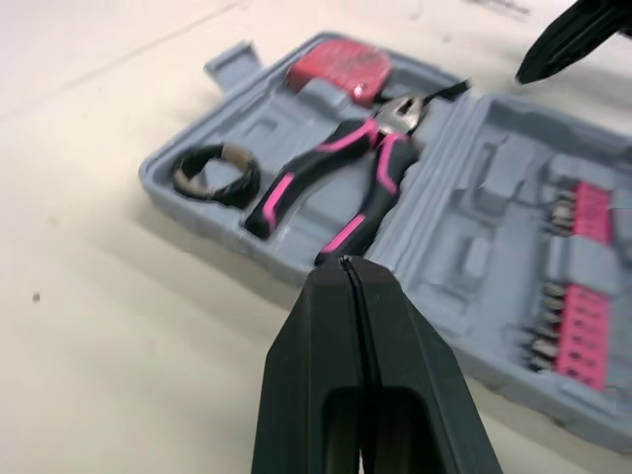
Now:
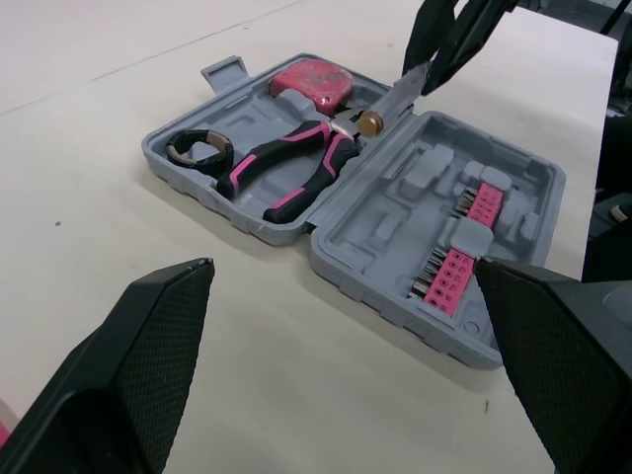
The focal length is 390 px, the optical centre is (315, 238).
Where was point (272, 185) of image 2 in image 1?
[314, 211]
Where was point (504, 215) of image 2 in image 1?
[621, 226]
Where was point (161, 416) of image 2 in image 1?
on the gripper
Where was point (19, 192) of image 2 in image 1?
out of view
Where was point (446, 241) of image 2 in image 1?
[560, 273]
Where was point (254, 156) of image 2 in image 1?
[291, 176]
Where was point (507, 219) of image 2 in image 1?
[624, 231]
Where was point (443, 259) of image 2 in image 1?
[563, 300]
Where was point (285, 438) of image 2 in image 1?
out of view
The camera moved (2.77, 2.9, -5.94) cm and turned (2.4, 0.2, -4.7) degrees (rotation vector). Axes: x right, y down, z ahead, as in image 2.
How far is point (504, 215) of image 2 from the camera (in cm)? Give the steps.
Same point in image 1: (621, 226)
Lens distortion: small
Corrected for the turn = (621, 226) rotated by (-2.4, -0.2, 4.7) degrees = (618, 267)
Parallax in x = 618 - 504 = 114 px
Pixels from centre = 618 - 315 = 303 px
Depth = (focal length * move right - pixels from centre * move ahead) / parallax = (390 * 2.77 - 303 * (-5.94)) / 114 = (1080.3 - (-1799.82)) / 114 = 2880.12 / 114 = 25.3 cm
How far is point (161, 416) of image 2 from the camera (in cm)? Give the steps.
Same point in image 1: it moves with the camera, so can't triangulate
Depth ≈ 7.1 cm
